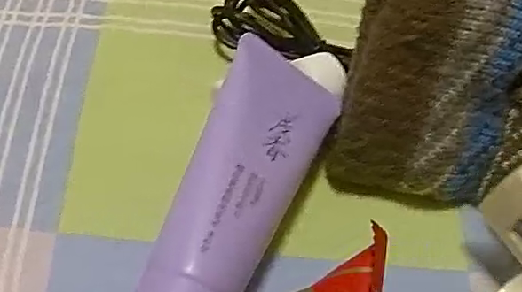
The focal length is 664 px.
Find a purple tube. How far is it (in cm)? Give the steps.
Pixel: (230, 190)
Edges: (181, 183), (278, 225)
Size in the image = √((278 - 181)² + (225 - 183)²) = 106 px
Physical size ≈ 3.4 cm
Depth = focal length × physical size / size in the image = 664 × 3.4 / 106 = 21.3 cm
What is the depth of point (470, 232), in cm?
24.9
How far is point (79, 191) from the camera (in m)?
0.228
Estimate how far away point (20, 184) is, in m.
0.224
